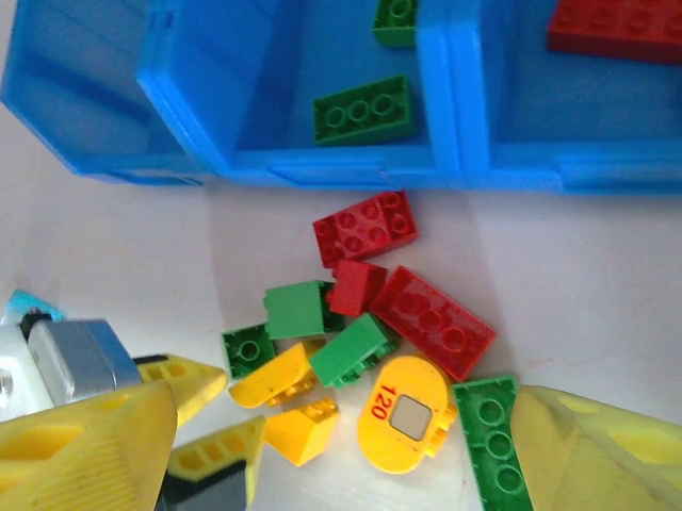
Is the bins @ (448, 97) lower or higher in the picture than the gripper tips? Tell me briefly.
The bins @ (448, 97) is higher in the picture.
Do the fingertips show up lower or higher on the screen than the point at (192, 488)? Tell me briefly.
In the image, the fingertips appear higher than the point at (192, 488).
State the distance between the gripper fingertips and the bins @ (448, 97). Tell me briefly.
Straight-line range from the fingertips to the bins @ (448, 97): 13.0 centimeters.
